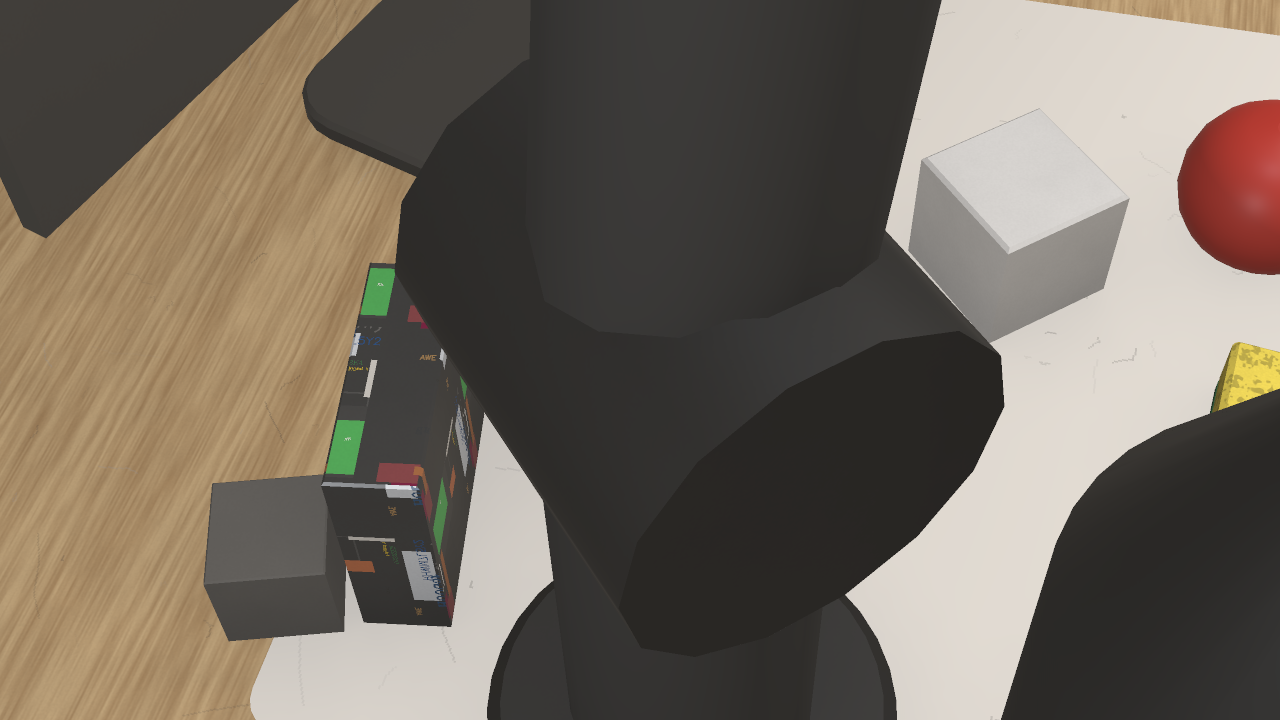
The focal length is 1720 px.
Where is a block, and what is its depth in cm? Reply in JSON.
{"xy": [1015, 224], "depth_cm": 55.8}
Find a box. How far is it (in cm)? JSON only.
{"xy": [401, 462], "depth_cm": 47.2}
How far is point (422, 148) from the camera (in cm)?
64.1
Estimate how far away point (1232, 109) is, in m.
0.590
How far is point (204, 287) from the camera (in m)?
0.618
